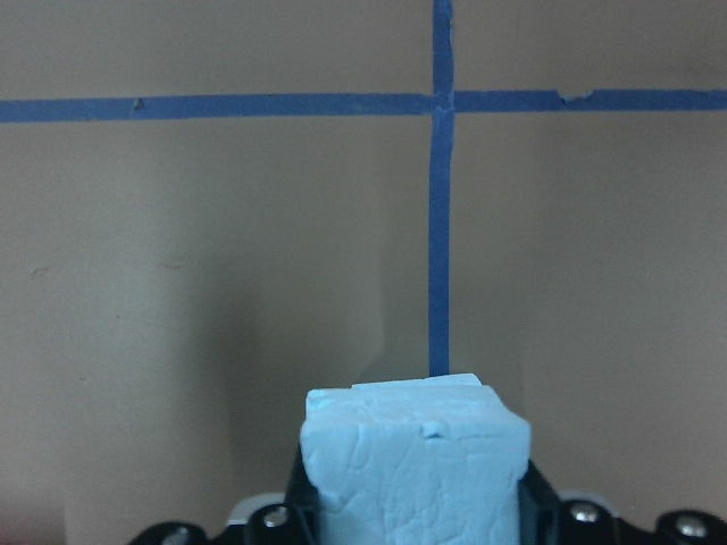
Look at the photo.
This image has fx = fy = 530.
* **point (334,74) distance from viewpoint:** 24 centimetres
* **point (415,464) z distance from camera:** 13 centimetres
* **spatial distance point (183,217) to point (415,464):** 17 centimetres
* **distance from camera to point (183,217):** 25 centimetres
* **point (334,74) to point (174,187) straight line:** 9 centimetres
* **point (610,136) range from camera:** 25 centimetres
* **point (26,413) z distance from camera:** 26 centimetres
